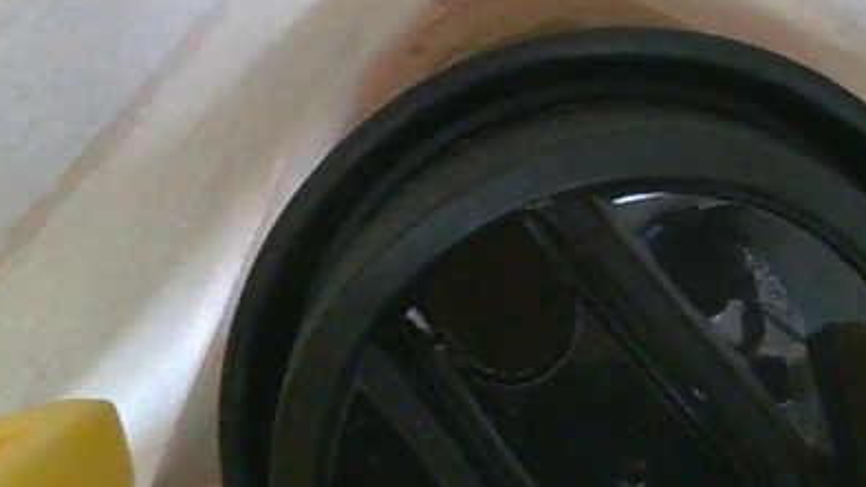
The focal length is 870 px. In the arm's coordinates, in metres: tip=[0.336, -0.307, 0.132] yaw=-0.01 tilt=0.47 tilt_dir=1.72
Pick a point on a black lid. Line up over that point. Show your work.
Black lid: at (624, 351)
Going straight down, the gripper lands at: (542, 436)
Error right in the picture ≈ 0.009 m
Error up in the picture ≈ 0.010 m
Picture right, in the arm's axes = (cos(yaw), sin(yaw)) = (cos(-0.01), sin(-0.01)) = (1.000, -0.010)
Picture up, in the arm's axes = (-sin(yaw), cos(yaw)) = (0.010, 1.000)
Move = error right × picture right + error up × picture up = 0.009 × (1.000, -0.010) + 0.010 × (0.010, 1.000) = (0.009, 0.010) m
New position = tip + move = (0.336, -0.307) + (0.009, 0.010) = (0.345, -0.297) m
Distance to move = √(0.009² + 0.010²) = 0.013 m
Lined up to begin with (within 0.02 m)? 0.013 < 0.02, so yes
